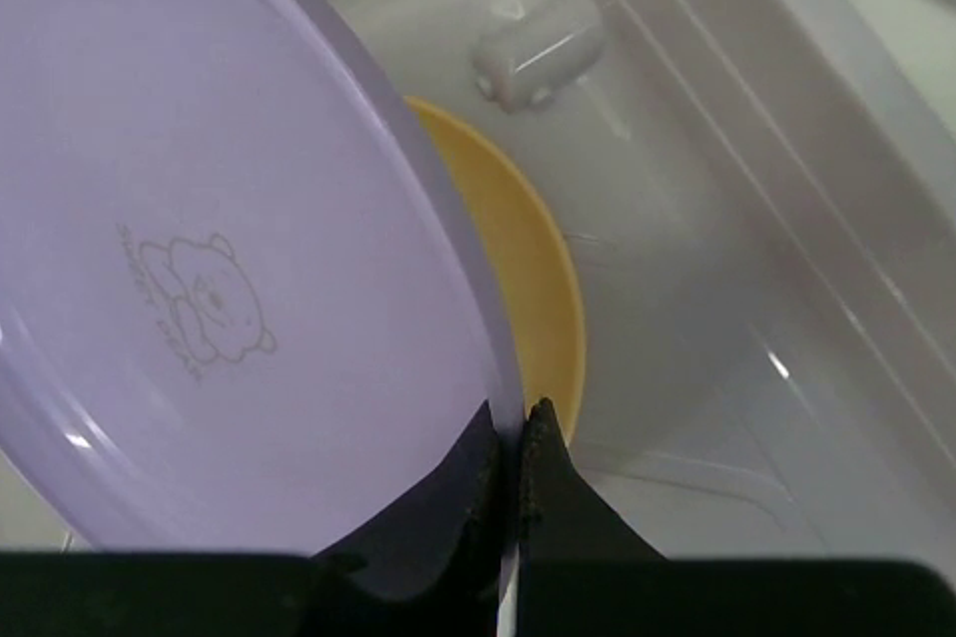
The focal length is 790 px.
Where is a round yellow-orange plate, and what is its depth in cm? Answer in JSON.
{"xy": [527, 250], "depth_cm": 28.5}
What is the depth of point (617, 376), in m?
0.296
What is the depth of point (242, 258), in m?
0.158
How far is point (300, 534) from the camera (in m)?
0.182
